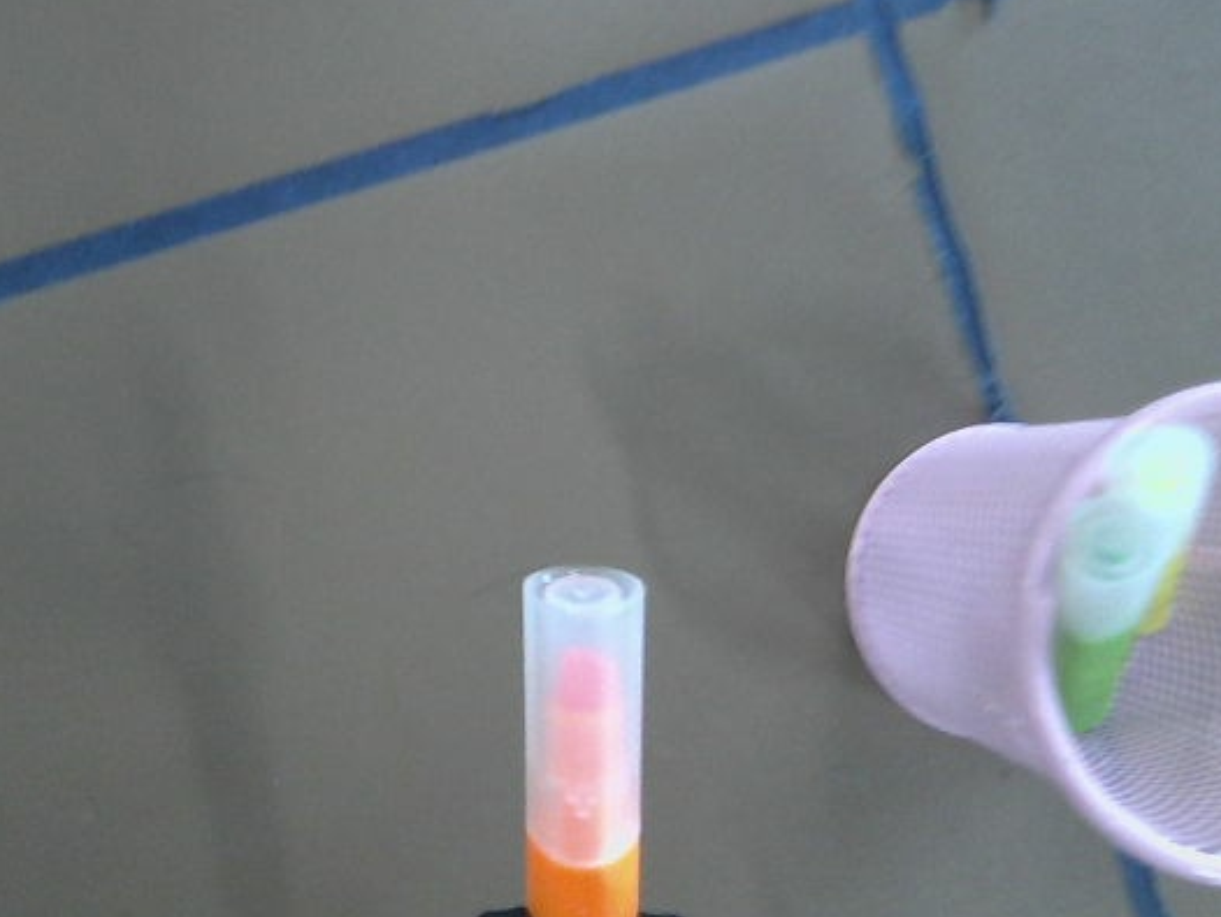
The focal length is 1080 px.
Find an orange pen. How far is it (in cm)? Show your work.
Location: (583, 611)
Edges: (528, 760), (639, 760)
Apparent span = 639 - 528 = 111 px
Physical span: about 1.5 cm
Depth = focal length * physical span / apparent span = 1080 * 1.5 / 111 = 14.6 cm
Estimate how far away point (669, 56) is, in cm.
31.8
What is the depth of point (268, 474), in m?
0.30
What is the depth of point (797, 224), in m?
0.32
